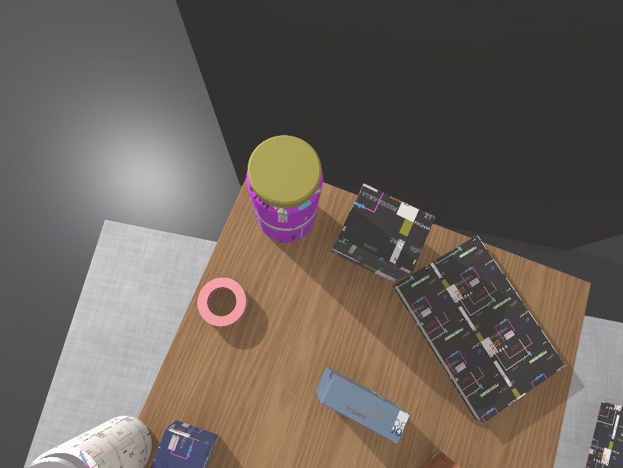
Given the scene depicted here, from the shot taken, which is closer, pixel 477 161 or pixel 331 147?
pixel 477 161

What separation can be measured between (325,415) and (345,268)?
16.4 cm

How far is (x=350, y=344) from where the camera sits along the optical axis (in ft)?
1.508

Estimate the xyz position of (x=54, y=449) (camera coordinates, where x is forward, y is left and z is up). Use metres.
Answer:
(0.312, 0.200, -0.167)

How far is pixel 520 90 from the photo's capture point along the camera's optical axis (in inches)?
24.33

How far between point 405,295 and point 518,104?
16.14 inches

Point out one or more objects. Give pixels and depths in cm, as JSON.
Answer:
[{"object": "box", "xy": [362, 405], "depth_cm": 36.9}, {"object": "book", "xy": [479, 328], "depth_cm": 45.4}]

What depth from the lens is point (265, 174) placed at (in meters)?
0.345

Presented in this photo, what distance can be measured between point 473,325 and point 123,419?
1.273 ft

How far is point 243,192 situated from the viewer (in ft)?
1.624

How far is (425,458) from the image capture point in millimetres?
436

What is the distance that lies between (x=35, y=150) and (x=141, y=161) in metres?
0.340

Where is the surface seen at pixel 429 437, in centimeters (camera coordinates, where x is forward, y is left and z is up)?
(44.1, -13.0, -22.4)

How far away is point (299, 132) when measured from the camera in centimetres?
88.5

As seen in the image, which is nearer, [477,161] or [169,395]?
[169,395]

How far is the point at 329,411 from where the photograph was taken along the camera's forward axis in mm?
442

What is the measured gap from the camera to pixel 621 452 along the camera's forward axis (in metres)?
0.409
